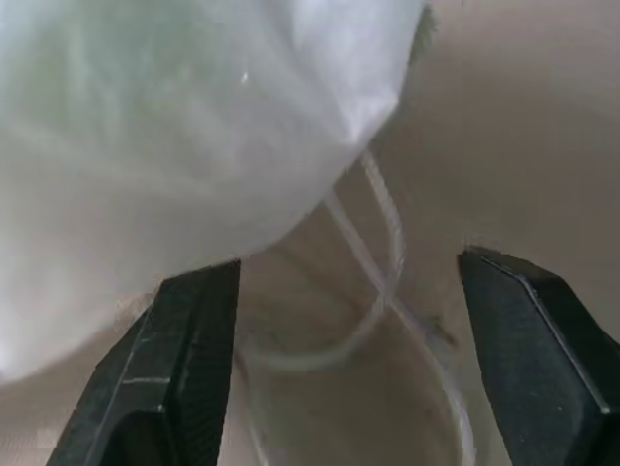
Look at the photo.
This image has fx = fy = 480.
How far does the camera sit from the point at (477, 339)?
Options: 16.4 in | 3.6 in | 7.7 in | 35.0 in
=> 3.6 in
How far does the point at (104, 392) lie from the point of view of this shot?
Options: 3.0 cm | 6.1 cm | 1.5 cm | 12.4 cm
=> 6.1 cm
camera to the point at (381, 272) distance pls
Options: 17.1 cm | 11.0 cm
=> 11.0 cm
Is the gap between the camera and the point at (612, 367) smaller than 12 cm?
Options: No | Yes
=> Yes
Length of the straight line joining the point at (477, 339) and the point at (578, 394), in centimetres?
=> 2.9 cm.
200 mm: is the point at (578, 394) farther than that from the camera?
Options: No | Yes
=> No
